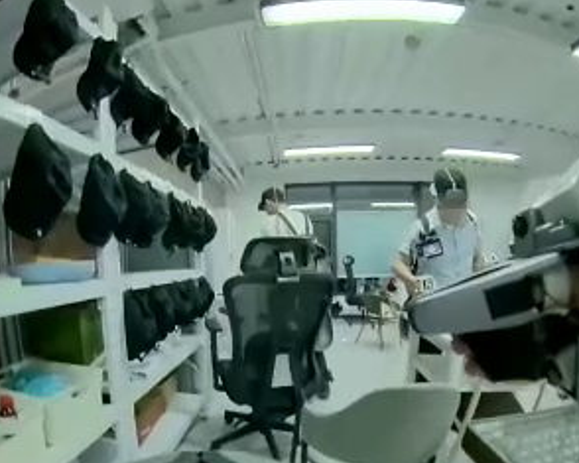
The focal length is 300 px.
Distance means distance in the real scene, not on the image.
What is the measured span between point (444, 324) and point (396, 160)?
5361 millimetres

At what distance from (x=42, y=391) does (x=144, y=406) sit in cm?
84.4

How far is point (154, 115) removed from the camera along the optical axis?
3.500 ft

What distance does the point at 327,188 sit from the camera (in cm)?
511.8

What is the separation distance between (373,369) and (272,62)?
2.813 meters

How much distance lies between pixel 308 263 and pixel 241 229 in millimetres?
3465

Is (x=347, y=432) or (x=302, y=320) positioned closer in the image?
(x=347, y=432)

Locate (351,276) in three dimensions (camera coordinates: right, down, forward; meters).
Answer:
(0.967, 0.674, 4.734)

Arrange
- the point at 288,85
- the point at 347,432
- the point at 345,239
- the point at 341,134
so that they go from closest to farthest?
the point at 347,432 < the point at 288,85 < the point at 341,134 < the point at 345,239

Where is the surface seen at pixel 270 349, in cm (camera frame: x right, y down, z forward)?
(-6.4, 51.7, 126.0)

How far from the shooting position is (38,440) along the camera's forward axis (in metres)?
0.390

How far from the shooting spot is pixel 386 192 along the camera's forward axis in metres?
5.185

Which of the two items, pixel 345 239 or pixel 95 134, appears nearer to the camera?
pixel 95 134

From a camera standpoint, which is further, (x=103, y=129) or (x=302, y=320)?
(x=302, y=320)

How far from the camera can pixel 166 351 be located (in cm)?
124.5

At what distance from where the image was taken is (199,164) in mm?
1656

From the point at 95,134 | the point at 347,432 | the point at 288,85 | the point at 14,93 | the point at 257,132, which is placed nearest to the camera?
the point at 347,432

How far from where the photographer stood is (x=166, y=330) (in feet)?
3.346

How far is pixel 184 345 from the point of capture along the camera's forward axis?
4.650 ft

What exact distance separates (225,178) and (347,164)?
6.535 ft

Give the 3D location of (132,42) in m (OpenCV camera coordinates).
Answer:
(-0.868, -1.243, 1.610)

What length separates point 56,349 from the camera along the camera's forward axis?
896 mm

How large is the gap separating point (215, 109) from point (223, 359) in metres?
2.691
